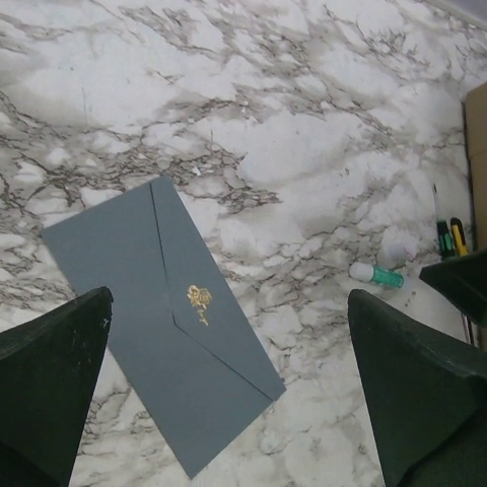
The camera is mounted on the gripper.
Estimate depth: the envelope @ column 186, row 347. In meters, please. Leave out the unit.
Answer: 0.324
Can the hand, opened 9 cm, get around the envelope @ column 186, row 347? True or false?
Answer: false
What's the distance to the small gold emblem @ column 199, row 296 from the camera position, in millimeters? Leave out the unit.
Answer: 336
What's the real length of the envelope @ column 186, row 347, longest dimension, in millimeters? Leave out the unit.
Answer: 220
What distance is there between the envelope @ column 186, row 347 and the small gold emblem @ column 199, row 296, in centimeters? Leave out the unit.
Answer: 4.3
